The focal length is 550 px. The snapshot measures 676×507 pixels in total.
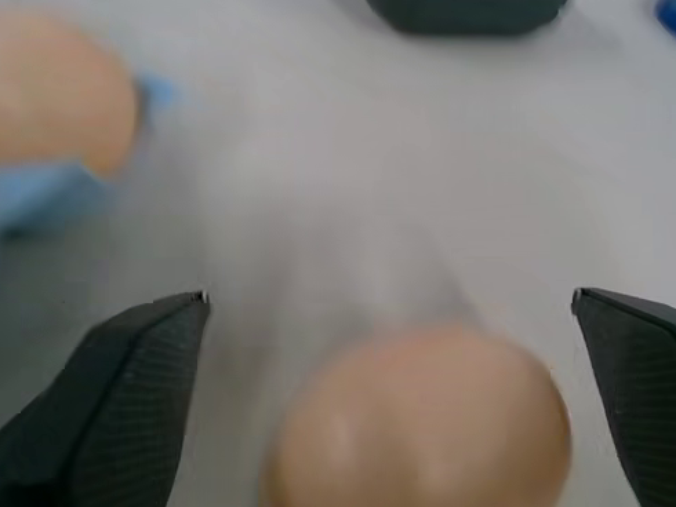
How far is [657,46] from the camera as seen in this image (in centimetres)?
30.9

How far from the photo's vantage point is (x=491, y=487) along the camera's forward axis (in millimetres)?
81

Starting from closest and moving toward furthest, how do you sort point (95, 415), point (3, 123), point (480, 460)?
point (95, 415) → point (480, 460) → point (3, 123)

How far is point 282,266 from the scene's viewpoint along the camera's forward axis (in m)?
0.149

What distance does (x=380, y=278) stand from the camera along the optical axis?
15.0 centimetres

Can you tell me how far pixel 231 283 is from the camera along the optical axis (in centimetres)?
14.1

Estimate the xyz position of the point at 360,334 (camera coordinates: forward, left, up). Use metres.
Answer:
(0.135, -0.006, -0.020)

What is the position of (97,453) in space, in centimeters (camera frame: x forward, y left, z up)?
(6.0, 2.7, -2.2)

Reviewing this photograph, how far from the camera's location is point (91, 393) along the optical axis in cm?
6.3

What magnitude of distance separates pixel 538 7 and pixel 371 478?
257 mm

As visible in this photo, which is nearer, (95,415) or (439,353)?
(95,415)

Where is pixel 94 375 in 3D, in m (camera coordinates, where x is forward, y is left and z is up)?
(0.066, 0.029, -0.015)

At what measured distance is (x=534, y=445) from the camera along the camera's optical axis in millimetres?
88

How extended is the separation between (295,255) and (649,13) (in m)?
0.323

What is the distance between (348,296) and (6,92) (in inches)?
3.64

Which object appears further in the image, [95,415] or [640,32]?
[640,32]

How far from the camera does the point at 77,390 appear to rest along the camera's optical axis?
0.064m

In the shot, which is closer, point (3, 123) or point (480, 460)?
point (480, 460)

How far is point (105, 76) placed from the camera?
0.462ft

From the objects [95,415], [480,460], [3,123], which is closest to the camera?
[95,415]

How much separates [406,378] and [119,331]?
46 millimetres

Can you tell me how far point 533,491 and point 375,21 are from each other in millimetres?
236

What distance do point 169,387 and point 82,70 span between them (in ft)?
0.309
